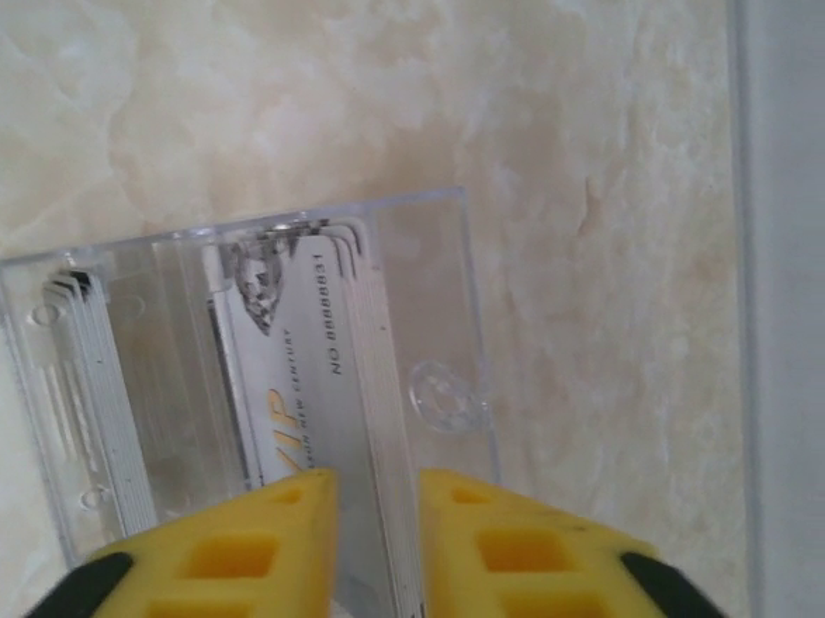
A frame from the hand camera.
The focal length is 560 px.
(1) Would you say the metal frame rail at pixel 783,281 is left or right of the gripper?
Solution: Easy: right.
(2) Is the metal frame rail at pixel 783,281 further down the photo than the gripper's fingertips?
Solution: No.
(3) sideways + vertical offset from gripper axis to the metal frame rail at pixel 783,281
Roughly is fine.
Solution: The in-plane displacement from the gripper axis to the metal frame rail at pixel 783,281 amounts to 24 cm to the right and 7 cm down.
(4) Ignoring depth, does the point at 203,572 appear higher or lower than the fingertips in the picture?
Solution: The point at 203,572 is lower in the picture.
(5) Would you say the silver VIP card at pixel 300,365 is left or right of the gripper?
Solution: Easy: left.
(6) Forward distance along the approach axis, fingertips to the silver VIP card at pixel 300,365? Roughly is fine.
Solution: The silver VIP card at pixel 300,365 is 3 cm ahead.
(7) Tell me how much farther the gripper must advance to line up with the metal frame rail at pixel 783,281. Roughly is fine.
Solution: The metal frame rail at pixel 783,281 is 22 cm ahead.
